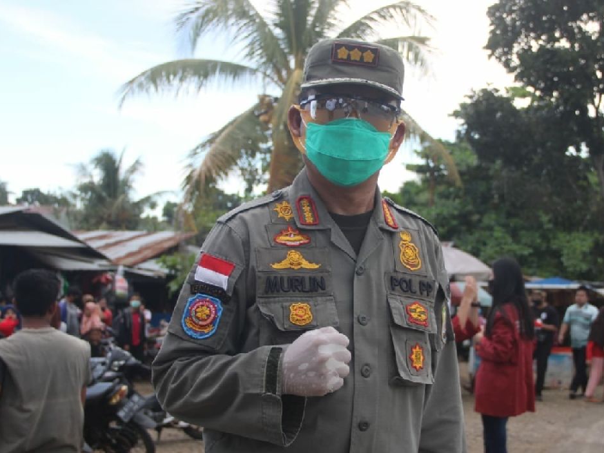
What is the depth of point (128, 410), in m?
6.70
